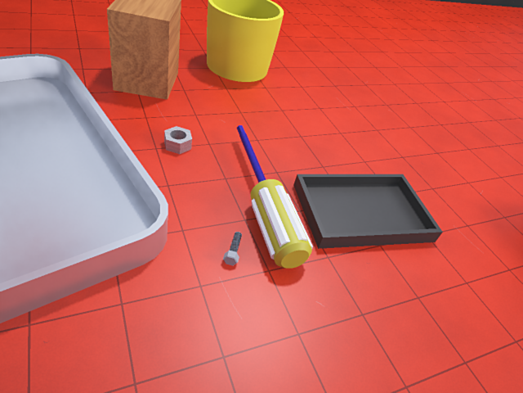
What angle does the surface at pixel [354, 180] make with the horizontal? about 84 degrees
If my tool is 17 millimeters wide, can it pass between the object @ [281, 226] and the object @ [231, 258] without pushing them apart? no
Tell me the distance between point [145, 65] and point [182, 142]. about 87 millimeters
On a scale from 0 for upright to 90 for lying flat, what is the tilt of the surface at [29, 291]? about 0 degrees
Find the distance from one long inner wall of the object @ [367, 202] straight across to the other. about 54 millimeters
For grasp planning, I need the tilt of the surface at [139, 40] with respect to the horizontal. about 90 degrees
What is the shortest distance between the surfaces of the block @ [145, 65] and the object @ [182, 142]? about 56 millimeters
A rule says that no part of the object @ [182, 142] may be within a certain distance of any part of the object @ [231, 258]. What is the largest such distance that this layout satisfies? about 88 millimeters
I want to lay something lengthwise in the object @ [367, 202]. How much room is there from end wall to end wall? about 84 millimeters
